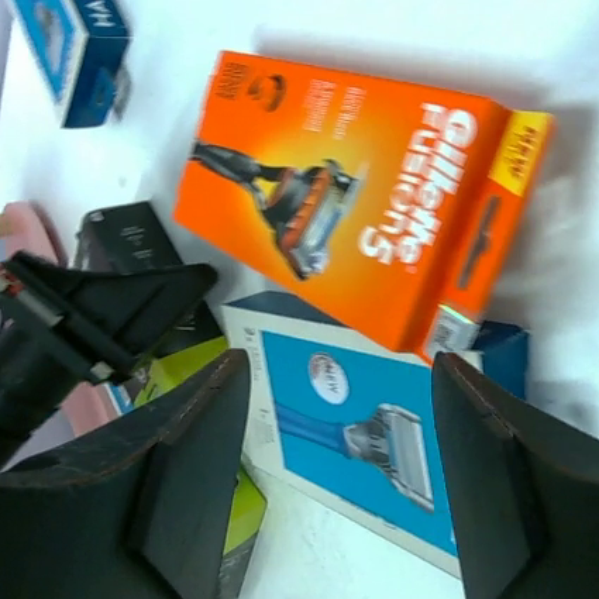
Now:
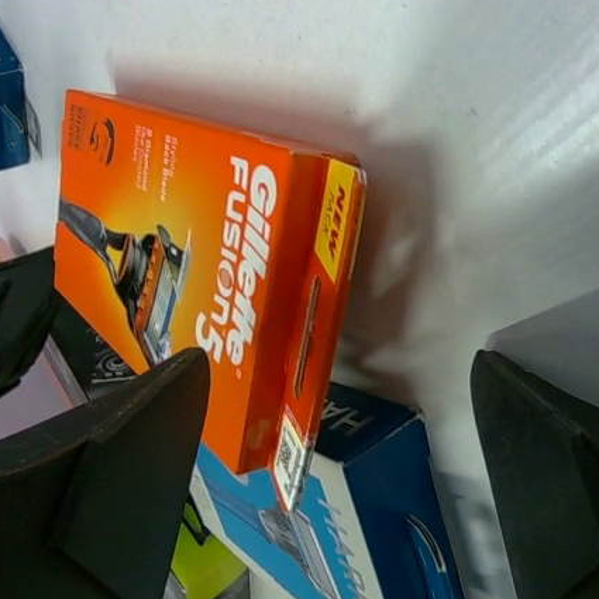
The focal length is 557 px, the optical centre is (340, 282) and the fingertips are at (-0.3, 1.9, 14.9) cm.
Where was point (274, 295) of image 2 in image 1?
[460, 206]
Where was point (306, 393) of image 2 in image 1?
[477, 283]
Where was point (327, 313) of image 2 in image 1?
[506, 221]
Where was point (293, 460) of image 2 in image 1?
[456, 336]
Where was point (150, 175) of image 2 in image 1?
[325, 119]
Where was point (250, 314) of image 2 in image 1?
[432, 222]
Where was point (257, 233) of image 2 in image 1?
[447, 160]
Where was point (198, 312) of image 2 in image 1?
[365, 226]
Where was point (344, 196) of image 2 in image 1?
[535, 133]
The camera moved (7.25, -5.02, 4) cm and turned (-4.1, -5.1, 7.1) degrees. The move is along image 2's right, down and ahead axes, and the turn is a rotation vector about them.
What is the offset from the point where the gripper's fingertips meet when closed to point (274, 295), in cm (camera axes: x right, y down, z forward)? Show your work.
In image 1: (460, 206)
Lens distortion: small
Without the rotation = (460, 206) rotated by (4.1, 5.1, -7.1) degrees = (502, 145)
Shift in x = 502 - 274 = 228 px
Pixels from centre = 502 - 340 = 162 px
Depth = (focal length * move right - pixels from centre * move ahead) / shift = (557 * 7.25 - 162 * 4) / 228 = (4038.25 - 648) / 228 = 3390.25 / 228 = 14.9 cm
Right of the camera = (x - centre x) * depth / focal length = (274 - 340) * 14.9 / 557 = -1.8 cm
Down from the camera = (y - centre y) * depth / focal length = (295 - 282) * 14.9 / 557 = 0.3 cm
From the fingertips = (right, down, depth) - fingertips = (-1.8, 0.3, 14.9) - (-0.3, 1.9, 14.9) = (-1.5, -1.6, 0.0) cm
Would closing now pinch that exact spot? maybe
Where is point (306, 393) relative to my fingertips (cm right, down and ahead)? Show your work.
In image 1: (477, 283)
Lens distortion: small
Without the rotation = (477, 283) rotated by (4.1, 5.1, -7.1) degrees = (528, 222)
Shift in x = 528 - 306 = 222 px
Pixels from centre = 528 - 340 = 188 px
Depth = (focal length * move right - pixels from centre * move ahead) / shift = (557 * 7.25 - 188 * 4) / 222 = (4038.25 - 752) / 222 = 3286.25 / 222 = 14.8 cm
Right of the camera = (x - centre x) * depth / focal length = (306 - 340) * 14.8 / 557 = -0.9 cm
Down from the camera = (y - centre y) * depth / focal length = (393 - 282) * 14.8 / 557 = 2.9 cm
From the fingertips = (right, down, depth) - fingertips = (-0.9, 2.9, 14.8) - (-0.3, 1.9, 14.9) = (-0.6, 1.0, -0.1) cm
Would closing now pinch that exact spot? yes
